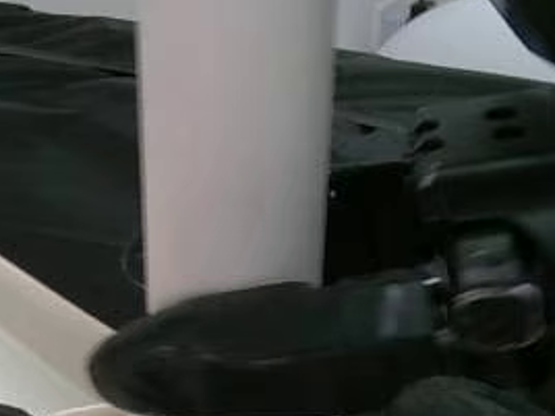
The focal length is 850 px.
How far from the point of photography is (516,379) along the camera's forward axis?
16.1cm

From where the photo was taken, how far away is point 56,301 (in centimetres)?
23.6

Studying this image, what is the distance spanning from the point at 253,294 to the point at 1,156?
28.4 centimetres

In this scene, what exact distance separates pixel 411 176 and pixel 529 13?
37 millimetres

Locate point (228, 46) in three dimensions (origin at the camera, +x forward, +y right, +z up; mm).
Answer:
(157, -9, 29)

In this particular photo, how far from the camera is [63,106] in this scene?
0.475 metres

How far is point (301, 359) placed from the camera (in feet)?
0.514

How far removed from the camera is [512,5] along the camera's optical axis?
15.9cm

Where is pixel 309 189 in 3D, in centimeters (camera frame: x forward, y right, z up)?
(17.0, 0.6, 0.3)

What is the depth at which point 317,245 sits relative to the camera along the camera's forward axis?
0.585 feet

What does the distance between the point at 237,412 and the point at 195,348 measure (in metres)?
0.016

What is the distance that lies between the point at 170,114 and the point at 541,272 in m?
0.073

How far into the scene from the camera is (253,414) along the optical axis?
164 millimetres

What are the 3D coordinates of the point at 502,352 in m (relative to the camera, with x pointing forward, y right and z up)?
(0.155, 0.040, -0.026)

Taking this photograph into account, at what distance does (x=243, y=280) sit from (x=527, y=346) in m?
0.054

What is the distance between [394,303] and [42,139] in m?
0.315

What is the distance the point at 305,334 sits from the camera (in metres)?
0.158

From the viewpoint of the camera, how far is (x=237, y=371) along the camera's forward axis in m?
0.159
